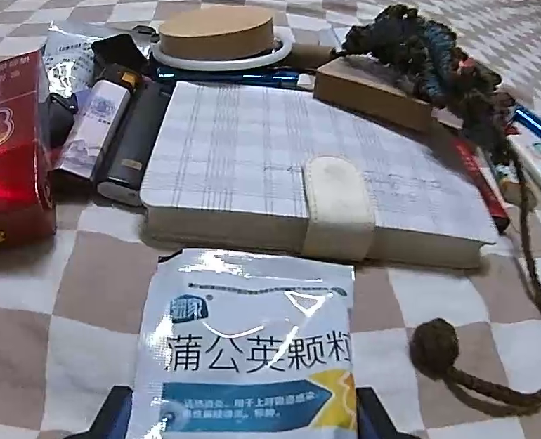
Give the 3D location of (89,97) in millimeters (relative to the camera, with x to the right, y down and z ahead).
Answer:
(-84, -60, 188)

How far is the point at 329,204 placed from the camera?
16.1 cm

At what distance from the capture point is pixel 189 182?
162 mm

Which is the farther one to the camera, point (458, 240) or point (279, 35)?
point (279, 35)

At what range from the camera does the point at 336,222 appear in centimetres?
15.7

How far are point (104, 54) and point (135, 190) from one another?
9.6cm

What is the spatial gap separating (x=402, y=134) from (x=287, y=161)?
0.07 m

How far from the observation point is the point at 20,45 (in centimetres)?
27.9

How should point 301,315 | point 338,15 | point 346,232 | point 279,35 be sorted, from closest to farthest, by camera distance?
point 301,315 → point 346,232 → point 279,35 → point 338,15

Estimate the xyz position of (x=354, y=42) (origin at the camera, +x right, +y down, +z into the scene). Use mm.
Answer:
(49, -104, 235)

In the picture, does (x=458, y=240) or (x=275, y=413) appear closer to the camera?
(x=275, y=413)

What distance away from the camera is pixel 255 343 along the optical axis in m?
0.12

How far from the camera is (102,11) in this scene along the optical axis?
0.34m

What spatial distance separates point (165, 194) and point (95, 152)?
0.04 meters

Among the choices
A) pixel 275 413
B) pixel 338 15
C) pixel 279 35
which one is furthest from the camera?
pixel 338 15

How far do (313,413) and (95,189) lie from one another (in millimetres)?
120

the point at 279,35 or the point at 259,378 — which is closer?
the point at 259,378

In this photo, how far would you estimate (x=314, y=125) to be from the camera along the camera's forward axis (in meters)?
0.20

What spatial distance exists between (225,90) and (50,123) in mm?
91

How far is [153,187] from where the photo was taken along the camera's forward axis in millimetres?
159

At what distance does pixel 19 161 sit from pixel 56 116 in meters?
0.05

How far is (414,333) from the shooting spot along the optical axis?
137mm

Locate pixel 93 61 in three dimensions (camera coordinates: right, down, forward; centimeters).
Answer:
(-9.5, -9.0, 21.3)
